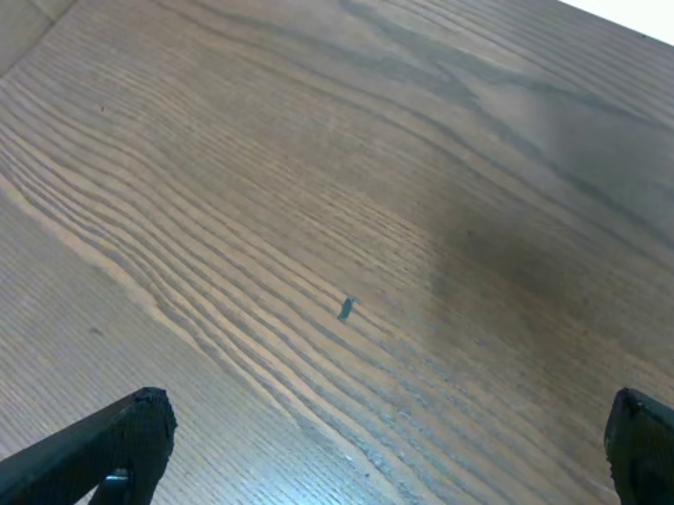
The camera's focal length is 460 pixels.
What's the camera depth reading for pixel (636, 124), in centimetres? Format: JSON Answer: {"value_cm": 29.1}
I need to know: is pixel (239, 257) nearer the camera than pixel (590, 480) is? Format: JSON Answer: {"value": false}
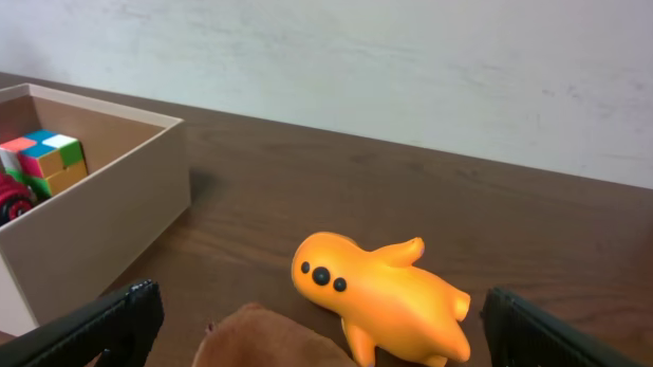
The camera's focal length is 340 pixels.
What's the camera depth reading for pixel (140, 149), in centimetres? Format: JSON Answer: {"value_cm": 27.3}
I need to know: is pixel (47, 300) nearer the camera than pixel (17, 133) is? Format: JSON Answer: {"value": true}
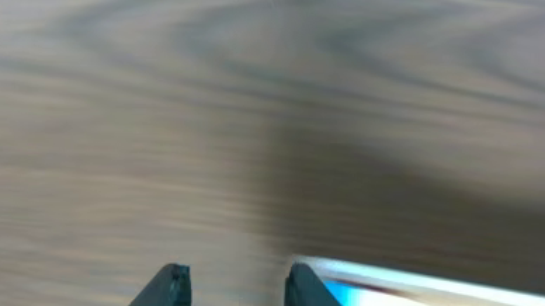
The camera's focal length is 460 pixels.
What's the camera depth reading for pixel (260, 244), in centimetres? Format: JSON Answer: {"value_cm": 28.1}
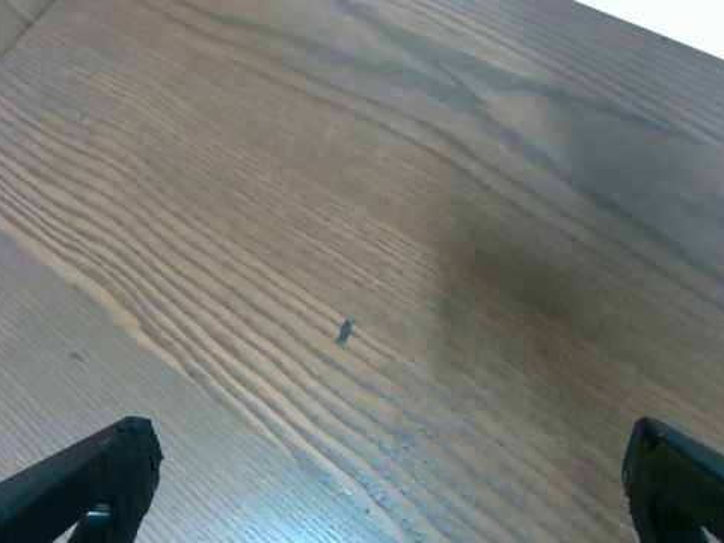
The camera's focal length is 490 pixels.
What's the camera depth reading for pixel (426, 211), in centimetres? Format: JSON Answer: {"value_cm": 30.6}
